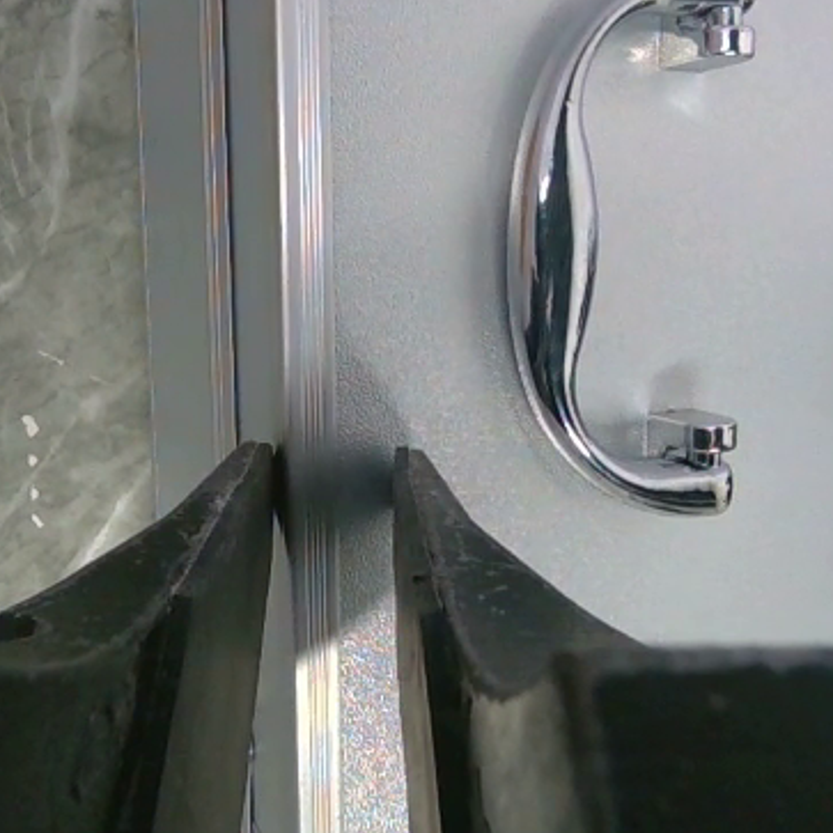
Operator: i need the depth for the handle at <581, 239>
Answer in centimeters. No need to be exact. Reply in plain English.
Robot: The camera sees the handle at <581, 239> at a depth of 15 cm.
Operator: For alignment with the handle at <581, 239>, would you move the gripper left or right? Reply in plain English.
Robot: Horizontally, the handle at <581, 239> is offset from the gripper to the right.
